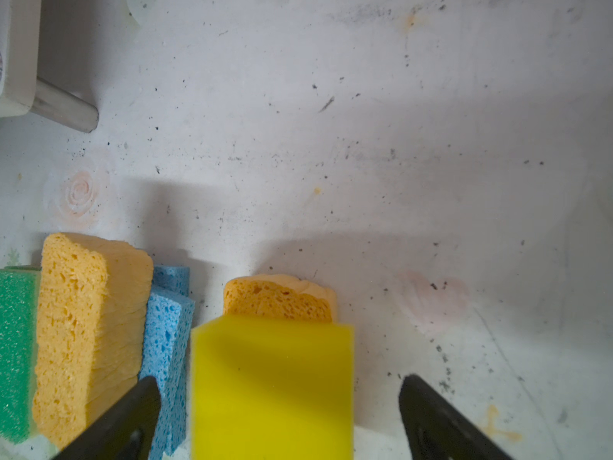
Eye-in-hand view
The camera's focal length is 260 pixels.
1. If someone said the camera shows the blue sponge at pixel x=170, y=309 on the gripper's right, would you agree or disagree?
disagree
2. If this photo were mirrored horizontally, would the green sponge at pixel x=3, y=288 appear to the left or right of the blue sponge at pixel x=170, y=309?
right
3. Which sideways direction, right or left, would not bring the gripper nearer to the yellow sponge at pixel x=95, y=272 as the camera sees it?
right
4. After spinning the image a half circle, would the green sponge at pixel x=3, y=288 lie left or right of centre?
right
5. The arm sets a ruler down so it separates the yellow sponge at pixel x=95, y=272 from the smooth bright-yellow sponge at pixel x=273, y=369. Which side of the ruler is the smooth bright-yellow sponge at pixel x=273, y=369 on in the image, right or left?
right
